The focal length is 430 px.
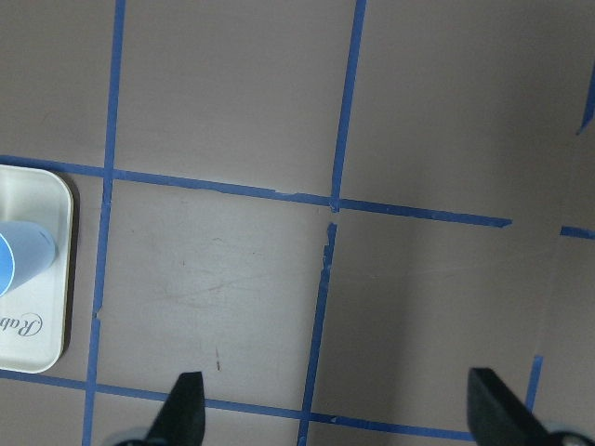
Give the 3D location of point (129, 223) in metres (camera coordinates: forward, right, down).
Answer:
(0.459, -0.181, -0.001)

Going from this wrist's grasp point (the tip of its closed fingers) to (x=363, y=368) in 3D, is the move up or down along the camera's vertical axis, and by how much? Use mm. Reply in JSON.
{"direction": "down", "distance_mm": 100}

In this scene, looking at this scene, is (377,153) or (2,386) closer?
(377,153)

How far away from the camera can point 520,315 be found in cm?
46.1

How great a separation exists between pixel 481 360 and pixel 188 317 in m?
0.32

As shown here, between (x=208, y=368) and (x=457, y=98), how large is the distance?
0.39 metres

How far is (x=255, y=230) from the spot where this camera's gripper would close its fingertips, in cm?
30.7

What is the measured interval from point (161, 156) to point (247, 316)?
0.633ft

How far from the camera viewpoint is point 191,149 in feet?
1.47

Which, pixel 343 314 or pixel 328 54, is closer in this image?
pixel 328 54

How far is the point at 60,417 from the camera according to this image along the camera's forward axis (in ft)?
1.59

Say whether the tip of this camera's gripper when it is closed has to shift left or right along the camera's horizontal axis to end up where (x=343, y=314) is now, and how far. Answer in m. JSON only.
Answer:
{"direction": "right", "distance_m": 0.034}

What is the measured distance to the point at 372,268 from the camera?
1.504 ft

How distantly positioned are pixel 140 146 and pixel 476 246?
367 mm

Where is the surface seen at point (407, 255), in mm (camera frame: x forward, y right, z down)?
(456, 114, 33)

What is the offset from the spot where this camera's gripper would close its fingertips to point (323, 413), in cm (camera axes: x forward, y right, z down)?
(31.8, 1.3, 15.3)

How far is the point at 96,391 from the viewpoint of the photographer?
481 mm

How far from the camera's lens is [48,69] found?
443mm

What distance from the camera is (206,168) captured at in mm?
451

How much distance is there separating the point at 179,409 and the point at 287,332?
0.35m

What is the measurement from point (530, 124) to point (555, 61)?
6.5cm

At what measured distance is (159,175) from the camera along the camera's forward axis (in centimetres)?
45.3

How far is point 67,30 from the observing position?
0.44 m

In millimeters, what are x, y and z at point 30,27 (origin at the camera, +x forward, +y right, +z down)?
(438, -276, -202)
